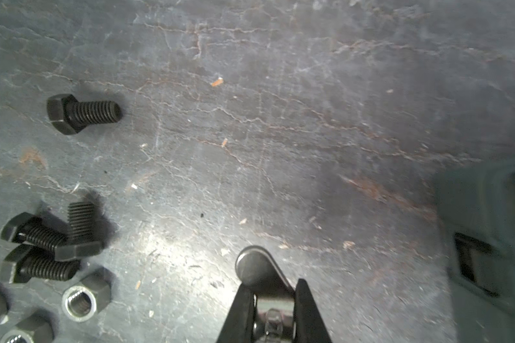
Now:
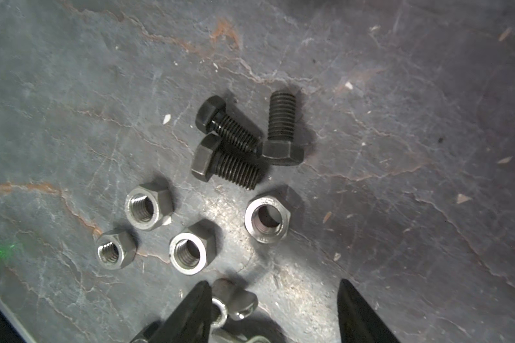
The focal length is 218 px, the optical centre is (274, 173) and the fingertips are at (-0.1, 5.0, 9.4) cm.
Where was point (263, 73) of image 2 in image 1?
[68, 185]
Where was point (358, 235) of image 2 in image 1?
[162, 293]
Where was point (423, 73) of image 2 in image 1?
[181, 172]
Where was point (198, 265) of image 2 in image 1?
out of view
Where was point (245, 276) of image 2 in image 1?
out of view
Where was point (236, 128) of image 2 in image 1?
[43, 235]
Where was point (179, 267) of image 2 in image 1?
out of view
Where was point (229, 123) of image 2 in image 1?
[37, 232]
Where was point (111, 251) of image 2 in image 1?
out of view
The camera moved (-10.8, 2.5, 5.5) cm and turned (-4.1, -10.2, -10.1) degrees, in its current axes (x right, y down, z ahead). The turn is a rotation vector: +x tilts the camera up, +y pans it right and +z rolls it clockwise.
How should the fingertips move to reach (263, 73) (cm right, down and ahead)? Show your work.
Match in image 1: (68, 185)
Lens distortion: small
Corrected for the turn = (68, 185) rotated by (4.1, 10.2, 10.1) degrees = (133, 140)
Disparity in x = 133 - 263 = -130 px
Pixels from centre = 133 - 274 = -141 px
Depth = (focal length * move right - pixels from centre * move ahead) / disparity = (218 * (-10.8) - (-141) * 5.5) / (-130) = (-2354.4 - (-775.5)) / (-130) = -1578.9 / (-130) = 12.1 cm
Right of the camera: about -0.6 cm
Down from the camera: about -5.2 cm
Offset = (right, down, depth) - fingertips = (-0.6, -5.2, 12.1) - (-0.1, 5.0, 9.4) = (-0.5, -10.2, 2.7) cm
If I closed now, would that point be between the fingertips? no
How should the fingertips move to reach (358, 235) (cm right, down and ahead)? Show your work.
Match in image 1: (162, 293)
Lens distortion: small
Corrected for the turn = (162, 293) rotated by (4.1, 10.2, 10.1) degrees = (194, 250)
Disparity in x = 194 - 358 = -164 px
Pixels from centre = 194 - 274 = -80 px
Depth = (focal length * move right - pixels from centre * move ahead) / disparity = (218 * (-10.8) - (-80) * 5.5) / (-164) = (-2354.4 - (-440)) / (-164) = -1914.4 / (-164) = 11.7 cm
Right of the camera: about 4.5 cm
Down from the camera: about 3.1 cm
Offset = (right, down, depth) - fingertips = (4.5, 3.1, 11.7) - (-0.1, 5.0, 9.4) = (4.6, -1.9, 2.3) cm
If I closed now, would that point be between the fingertips? no
